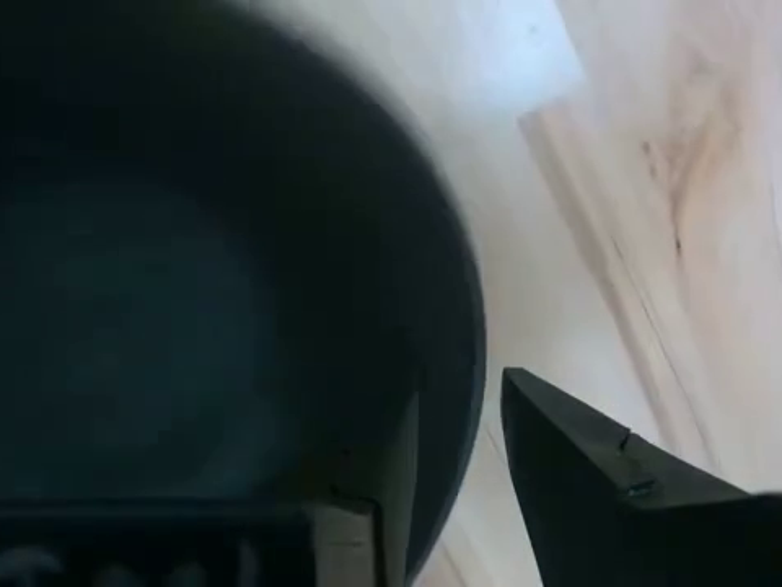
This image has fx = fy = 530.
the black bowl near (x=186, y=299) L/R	left
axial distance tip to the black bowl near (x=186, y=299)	5.1 centimetres
